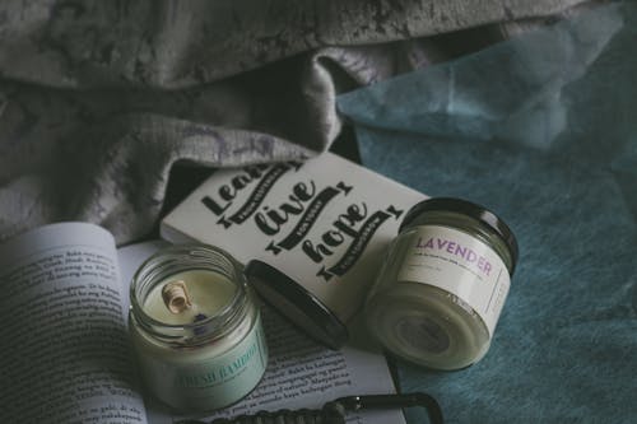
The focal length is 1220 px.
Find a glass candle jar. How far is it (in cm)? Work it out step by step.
Pixel: (442, 284)
Endpoints: (413, 360), (474, 204)
Apparent span = sqrt((474 - 413)^2 + (360 - 204)^2) = 168 px
Real span: about 8.8 cm
Distance from the camera = focal length * real span / apparent span = 1220 * 8.8 / 168 = 63.9 cm
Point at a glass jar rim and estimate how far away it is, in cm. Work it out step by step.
Pixel: (178, 266)
Endpoints: (131, 283), (246, 299)
Apparent span = sqrt((246 - 131)^2 + (299 - 283)^2) = 116 px
Real span: about 5.9 cm
Distance from the camera = focal length * real span / apparent span = 1220 * 5.9 / 116 = 62.1 cm
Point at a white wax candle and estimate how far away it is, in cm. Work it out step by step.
Pixel: (199, 296)
Endpoints: (144, 310), (236, 285)
Apparent span = sqrt((236 - 144)^2 + (310 - 285)^2) = 95 px
Real span: about 5.0 cm
Distance from the camera = focal length * real span / apparent span = 1220 * 5.0 / 95 = 64.2 cm
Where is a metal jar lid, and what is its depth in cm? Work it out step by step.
Pixel: (466, 212)
Endpoints: (415, 204), (515, 237)
Apparent span = sqrt((515 - 415)^2 + (237 - 204)^2) = 105 px
Real span: about 5.5 cm
Distance from the camera = focal length * real span / apparent span = 1220 * 5.5 / 105 = 63.9 cm
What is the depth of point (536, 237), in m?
0.719
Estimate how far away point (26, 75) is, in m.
0.752
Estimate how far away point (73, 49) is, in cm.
74.9
